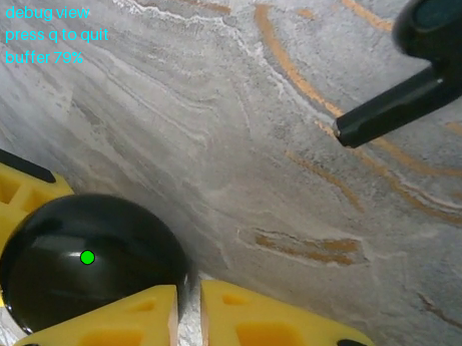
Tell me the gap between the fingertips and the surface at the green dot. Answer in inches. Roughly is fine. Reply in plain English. Straight-line range from the fingertips to the surface at the green dot: 1 inch.
